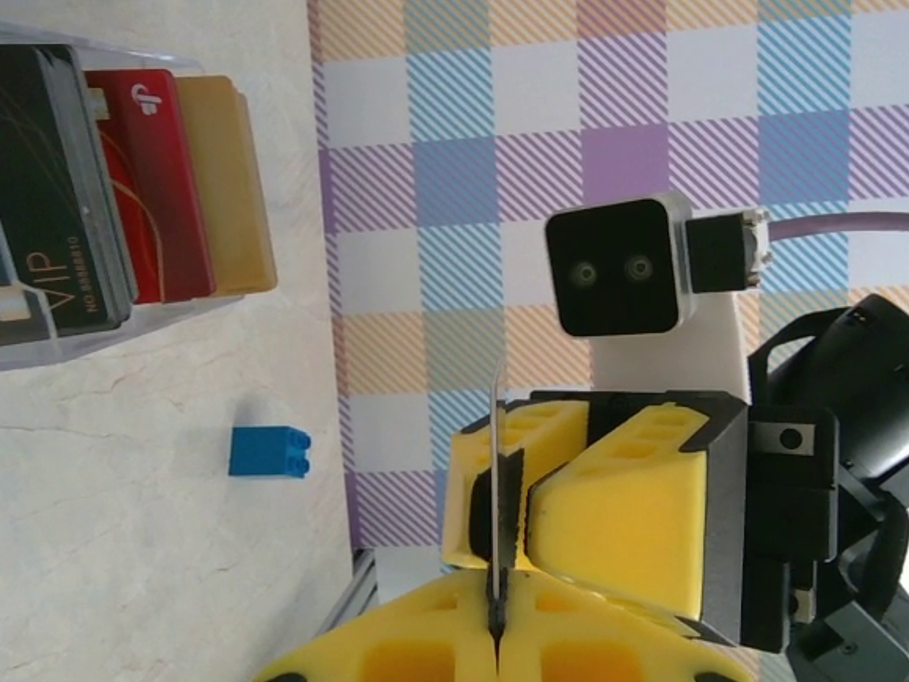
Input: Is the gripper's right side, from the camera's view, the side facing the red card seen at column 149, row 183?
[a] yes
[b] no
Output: [b]
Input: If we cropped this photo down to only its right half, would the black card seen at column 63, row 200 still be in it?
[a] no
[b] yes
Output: [a]
